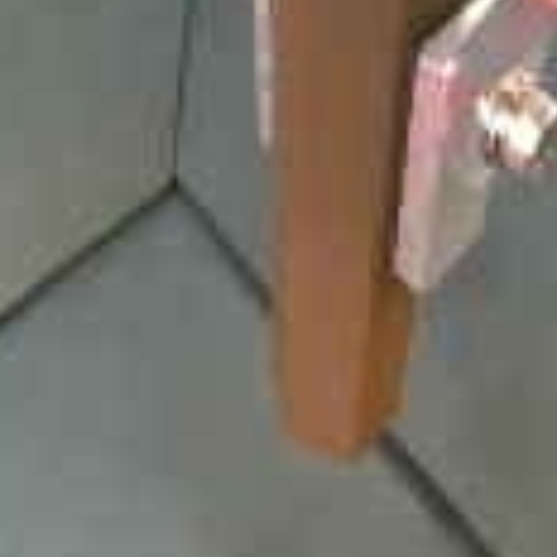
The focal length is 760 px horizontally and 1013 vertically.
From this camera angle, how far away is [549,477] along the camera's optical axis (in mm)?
328

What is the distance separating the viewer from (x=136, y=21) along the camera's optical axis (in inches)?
18.11

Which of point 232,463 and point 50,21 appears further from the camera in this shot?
point 50,21

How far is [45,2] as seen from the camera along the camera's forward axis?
43.5 cm

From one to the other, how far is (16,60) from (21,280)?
3.63 inches

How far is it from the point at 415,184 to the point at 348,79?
18 millimetres

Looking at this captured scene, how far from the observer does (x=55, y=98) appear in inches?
17.29

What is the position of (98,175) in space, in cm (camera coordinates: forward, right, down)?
(45.3, -10.6, -4.5)

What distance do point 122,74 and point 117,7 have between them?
0.029m

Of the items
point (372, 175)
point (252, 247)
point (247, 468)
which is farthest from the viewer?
point (252, 247)

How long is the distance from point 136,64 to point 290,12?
1.147 ft

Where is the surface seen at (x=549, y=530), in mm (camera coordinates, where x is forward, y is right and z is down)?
(326, 121, 84)

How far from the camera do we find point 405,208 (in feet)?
0.445

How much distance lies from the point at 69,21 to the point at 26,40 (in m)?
0.026

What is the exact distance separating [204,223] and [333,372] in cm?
30.5

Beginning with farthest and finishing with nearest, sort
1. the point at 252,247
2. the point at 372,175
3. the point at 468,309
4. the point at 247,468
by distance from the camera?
the point at 252,247 → the point at 247,468 → the point at 468,309 → the point at 372,175

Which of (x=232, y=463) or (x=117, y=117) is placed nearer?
(x=232, y=463)

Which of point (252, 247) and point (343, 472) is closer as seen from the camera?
point (343, 472)

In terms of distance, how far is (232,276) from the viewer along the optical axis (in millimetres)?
444

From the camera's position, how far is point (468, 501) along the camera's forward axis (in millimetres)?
347

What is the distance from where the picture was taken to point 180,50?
1.553 feet

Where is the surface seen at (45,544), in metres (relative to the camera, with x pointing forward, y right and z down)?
(0.365, -0.112, 0.097)

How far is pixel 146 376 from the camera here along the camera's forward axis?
0.411m
